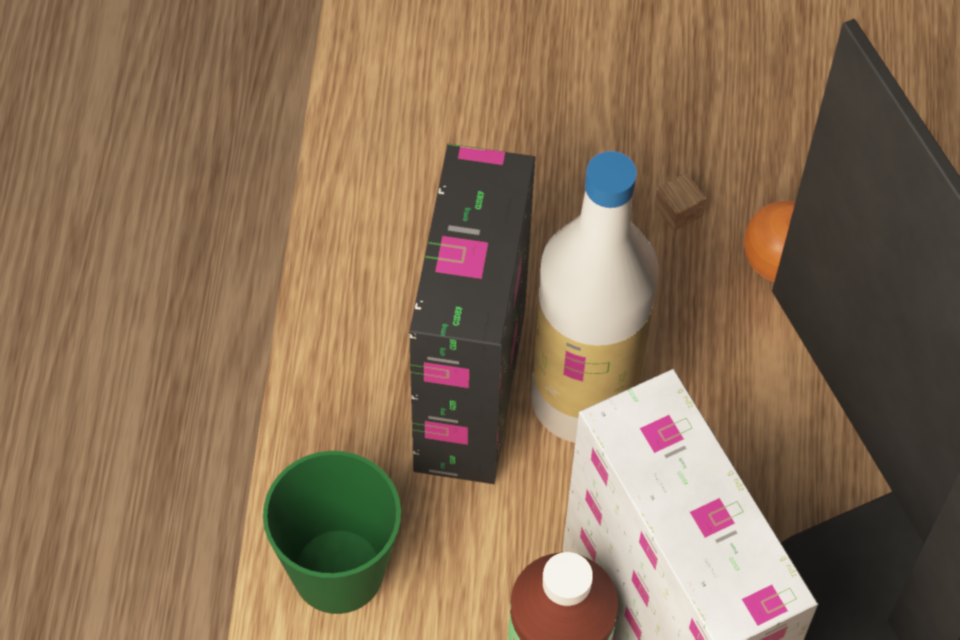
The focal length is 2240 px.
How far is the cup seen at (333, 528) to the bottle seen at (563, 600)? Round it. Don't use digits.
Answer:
Twenty-three centimetres.
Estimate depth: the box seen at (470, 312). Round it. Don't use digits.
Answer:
One hundred forty centimetres.
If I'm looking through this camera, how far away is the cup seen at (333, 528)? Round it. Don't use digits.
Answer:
One hundred fifty-five centimetres.
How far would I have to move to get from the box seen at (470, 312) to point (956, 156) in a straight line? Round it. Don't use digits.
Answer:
Fifty centimetres.
